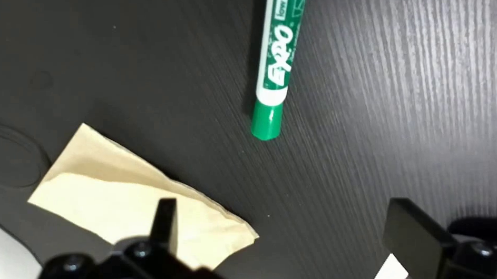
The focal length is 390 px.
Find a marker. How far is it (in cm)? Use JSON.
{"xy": [287, 29], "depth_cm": 18.9}
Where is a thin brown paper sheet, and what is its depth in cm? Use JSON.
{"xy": [102, 187], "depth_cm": 30.2}
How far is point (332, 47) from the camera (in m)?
0.208
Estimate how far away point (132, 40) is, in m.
0.217
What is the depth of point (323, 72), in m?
0.219
